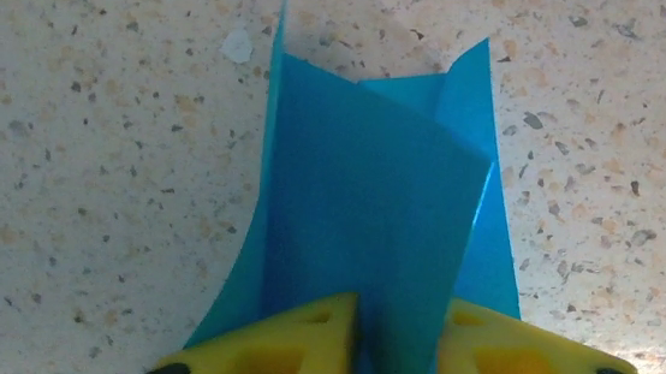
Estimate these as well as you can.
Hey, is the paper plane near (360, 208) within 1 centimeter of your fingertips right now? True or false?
false
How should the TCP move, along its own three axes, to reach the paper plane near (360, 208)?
left by 0.6 cm, up by 2.2 cm, forward by 0.7 cm
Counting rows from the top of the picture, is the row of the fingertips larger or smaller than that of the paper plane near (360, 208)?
larger
